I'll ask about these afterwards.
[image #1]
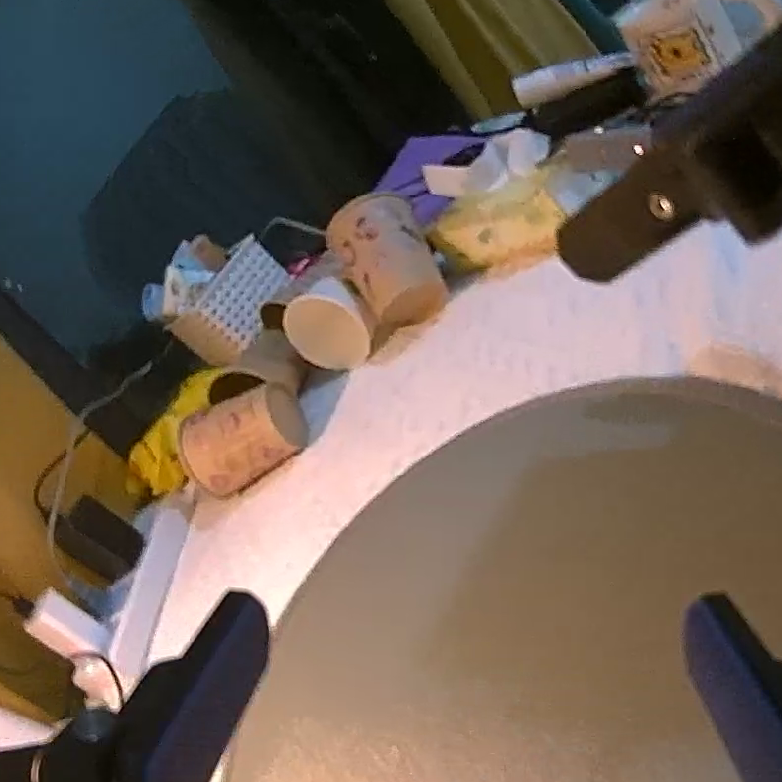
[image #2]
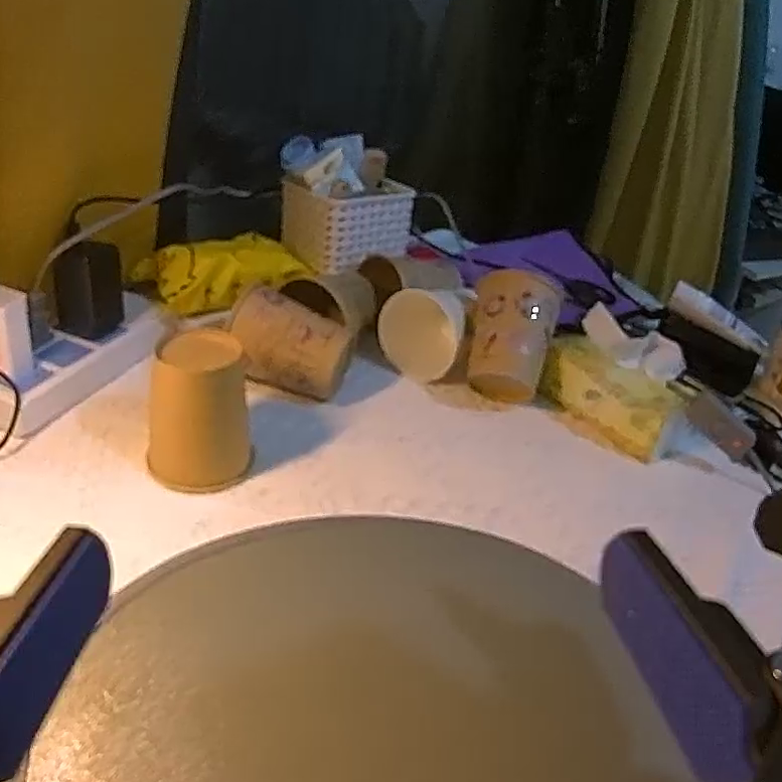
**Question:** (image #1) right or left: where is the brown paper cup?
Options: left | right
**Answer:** left

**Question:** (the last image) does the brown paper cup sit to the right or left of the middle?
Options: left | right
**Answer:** left

